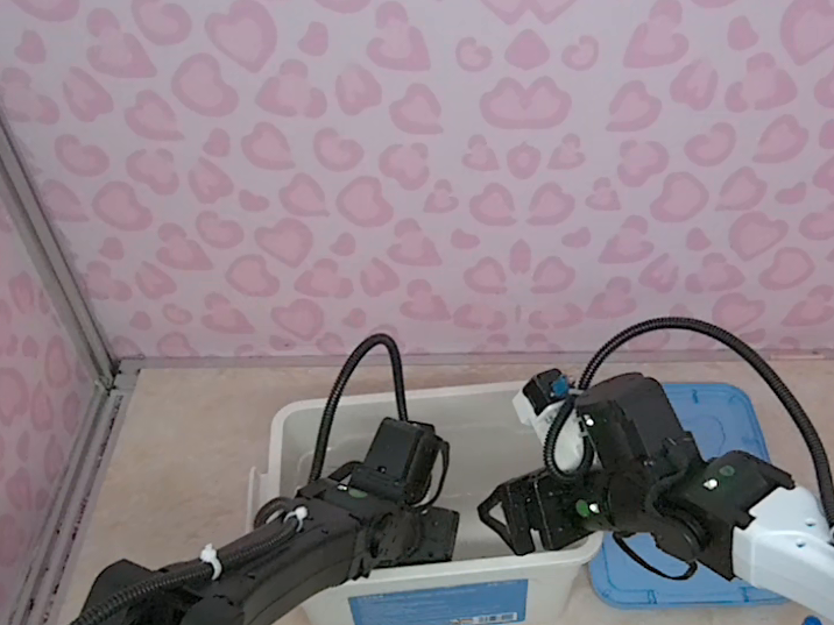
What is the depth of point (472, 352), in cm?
126.2
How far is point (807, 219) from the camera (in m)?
1.099
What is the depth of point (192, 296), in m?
1.181
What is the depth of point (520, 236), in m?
1.118
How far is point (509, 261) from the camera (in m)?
1.146
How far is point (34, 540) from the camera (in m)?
1.101
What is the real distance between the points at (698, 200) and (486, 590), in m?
0.557
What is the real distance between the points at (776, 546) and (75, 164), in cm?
90.0
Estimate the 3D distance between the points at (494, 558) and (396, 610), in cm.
14.4
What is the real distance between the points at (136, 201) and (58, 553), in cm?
44.1
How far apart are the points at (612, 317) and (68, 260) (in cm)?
72.6
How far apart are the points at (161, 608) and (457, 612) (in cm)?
43.0
